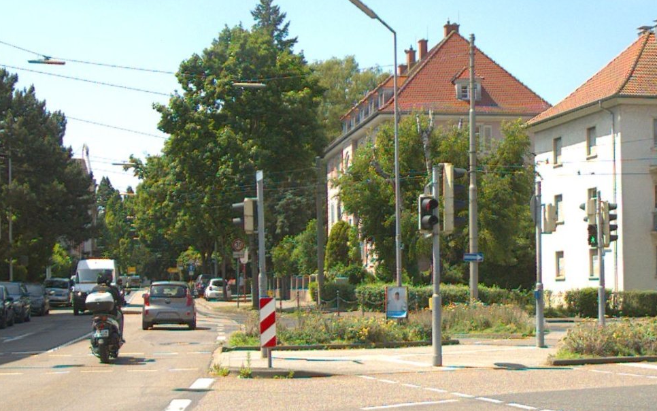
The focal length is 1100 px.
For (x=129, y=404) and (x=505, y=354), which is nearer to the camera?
(x=129, y=404)

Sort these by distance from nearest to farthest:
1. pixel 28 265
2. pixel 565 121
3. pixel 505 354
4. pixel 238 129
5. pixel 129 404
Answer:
1. pixel 129 404
2. pixel 505 354
3. pixel 238 129
4. pixel 565 121
5. pixel 28 265

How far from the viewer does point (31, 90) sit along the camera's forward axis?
68.8 m

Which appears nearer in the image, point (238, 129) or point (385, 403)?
point (385, 403)

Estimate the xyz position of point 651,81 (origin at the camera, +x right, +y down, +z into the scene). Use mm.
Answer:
(15794, -5743, 53345)

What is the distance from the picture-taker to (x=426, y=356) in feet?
68.5

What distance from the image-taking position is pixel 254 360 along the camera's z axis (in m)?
19.8

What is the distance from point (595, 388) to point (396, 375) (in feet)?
11.3

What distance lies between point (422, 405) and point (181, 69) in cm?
4254

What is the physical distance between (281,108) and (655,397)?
3899 cm

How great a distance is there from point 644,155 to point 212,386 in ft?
133

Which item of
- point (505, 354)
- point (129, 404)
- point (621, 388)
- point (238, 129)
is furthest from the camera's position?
point (238, 129)

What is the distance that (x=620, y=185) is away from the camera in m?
51.7

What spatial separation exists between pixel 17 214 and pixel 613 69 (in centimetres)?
3497

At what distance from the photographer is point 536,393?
1420 centimetres

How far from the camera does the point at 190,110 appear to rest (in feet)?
174

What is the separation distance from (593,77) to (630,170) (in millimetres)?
9277

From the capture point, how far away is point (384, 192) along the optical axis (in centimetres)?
5439

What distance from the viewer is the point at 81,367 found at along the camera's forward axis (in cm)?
1931

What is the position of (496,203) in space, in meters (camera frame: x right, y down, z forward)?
(7.39, -0.10, 48.01)

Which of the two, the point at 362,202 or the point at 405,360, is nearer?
the point at 405,360

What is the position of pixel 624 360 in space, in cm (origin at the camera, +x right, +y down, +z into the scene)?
(541, 269, 1973)

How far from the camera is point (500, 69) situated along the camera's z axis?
233 feet
